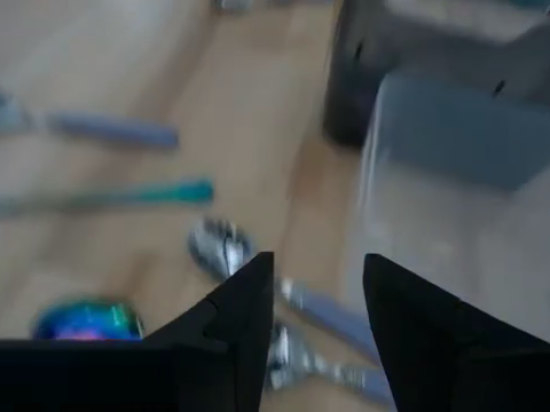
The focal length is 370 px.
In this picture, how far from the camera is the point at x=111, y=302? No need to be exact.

0.21 m

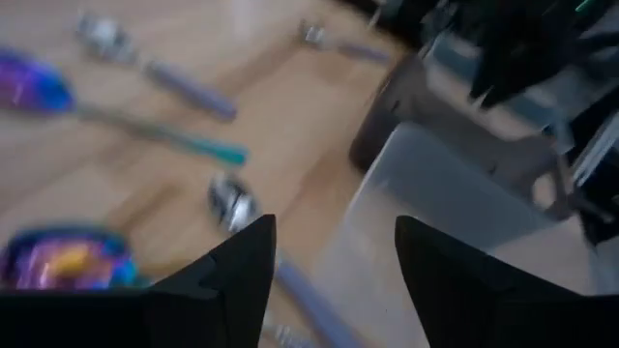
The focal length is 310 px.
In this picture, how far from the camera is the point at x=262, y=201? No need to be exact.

0.26 m

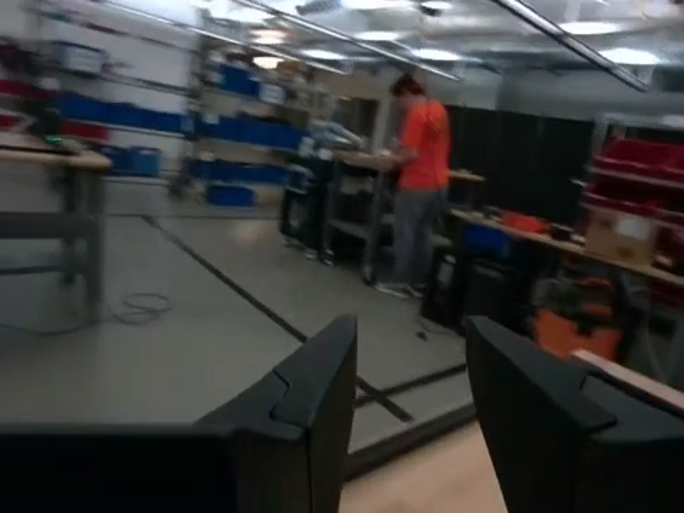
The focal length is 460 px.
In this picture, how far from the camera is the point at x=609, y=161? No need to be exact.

3.88 m

